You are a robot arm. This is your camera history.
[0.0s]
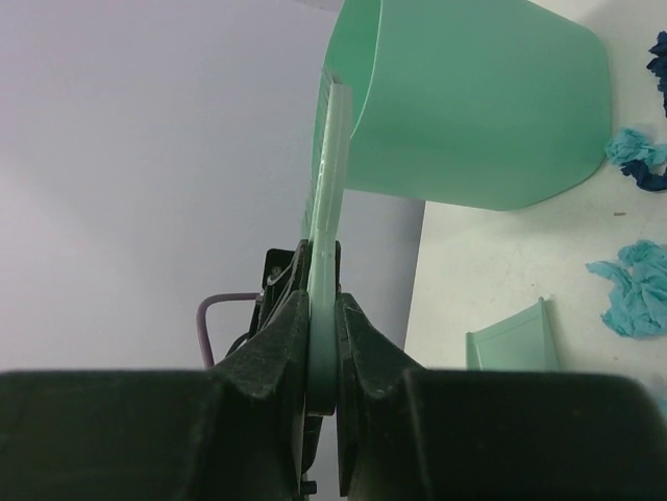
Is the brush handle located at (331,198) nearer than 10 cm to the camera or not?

No.

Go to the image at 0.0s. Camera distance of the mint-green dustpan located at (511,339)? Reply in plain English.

The camera's distance to the mint-green dustpan located at (511,339) comes out to 49.0 cm.

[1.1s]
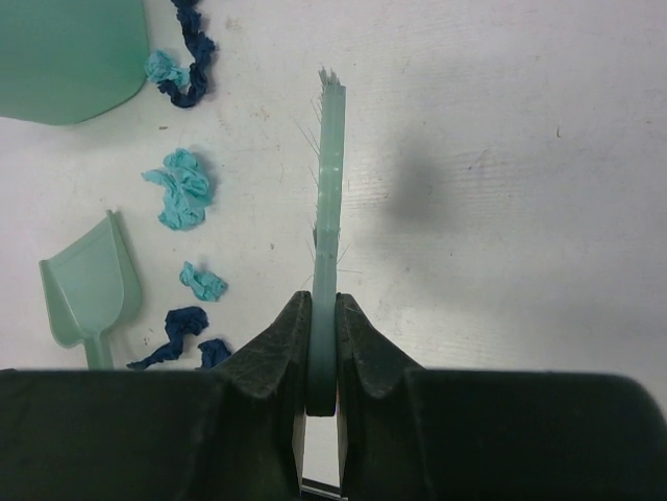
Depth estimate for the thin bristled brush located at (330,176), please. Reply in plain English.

The thin bristled brush located at (330,176) is at a depth of 16.4 cm.

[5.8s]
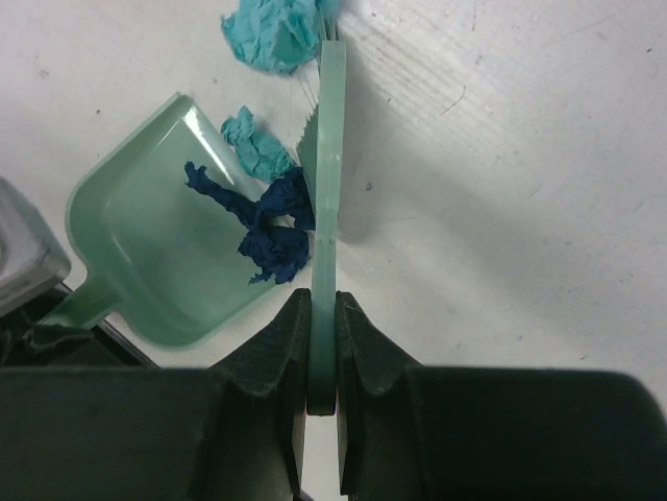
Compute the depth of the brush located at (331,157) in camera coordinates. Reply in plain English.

The estimated depth of the brush located at (331,157) from the camera is 14.9 cm.

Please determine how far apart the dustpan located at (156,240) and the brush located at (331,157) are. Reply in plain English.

The segment joining the dustpan located at (156,240) and the brush located at (331,157) has a length of 20.4 cm.

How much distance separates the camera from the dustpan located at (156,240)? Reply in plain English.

Relative to the camera, the dustpan located at (156,240) sits at a depth of 30.4 cm.

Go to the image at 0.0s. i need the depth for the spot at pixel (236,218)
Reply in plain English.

Seen from the camera, the spot at pixel (236,218) lies at a depth of 71.6 cm.

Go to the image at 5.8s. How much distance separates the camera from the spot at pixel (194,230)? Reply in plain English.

The distance between the lens and the spot at pixel (194,230) is 29.5 cm.

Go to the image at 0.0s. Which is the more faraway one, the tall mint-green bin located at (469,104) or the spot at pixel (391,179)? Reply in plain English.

For the tall mint-green bin located at (469,104) versus the spot at pixel (391,179), the deeper object is the spot at pixel (391,179).

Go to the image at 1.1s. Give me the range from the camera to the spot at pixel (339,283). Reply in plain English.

Along the camera's viewing axis, the spot at pixel (339,283) is 36.8 cm out.

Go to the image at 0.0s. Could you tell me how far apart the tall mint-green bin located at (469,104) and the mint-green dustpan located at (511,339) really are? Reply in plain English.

Measured point to point, the tall mint-green bin located at (469,104) and the mint-green dustpan located at (511,339) are 28.9 cm apart.

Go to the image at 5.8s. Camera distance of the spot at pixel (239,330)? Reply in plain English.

The estimated depth of the spot at pixel (239,330) from the camera is 30.5 cm.

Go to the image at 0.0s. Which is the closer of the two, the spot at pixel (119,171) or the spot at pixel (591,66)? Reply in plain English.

Measured from the camera, the closer of the spot at pixel (119,171) and the spot at pixel (591,66) is the spot at pixel (591,66).

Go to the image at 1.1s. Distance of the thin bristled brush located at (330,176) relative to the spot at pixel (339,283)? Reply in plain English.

The real-world distance between the spot at pixel (339,283) and the thin bristled brush located at (330,176) is approximately 21.3 cm.

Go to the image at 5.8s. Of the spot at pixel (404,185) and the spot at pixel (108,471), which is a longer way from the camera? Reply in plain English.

For the spot at pixel (404,185) versus the spot at pixel (108,471), the deeper object is the spot at pixel (404,185).

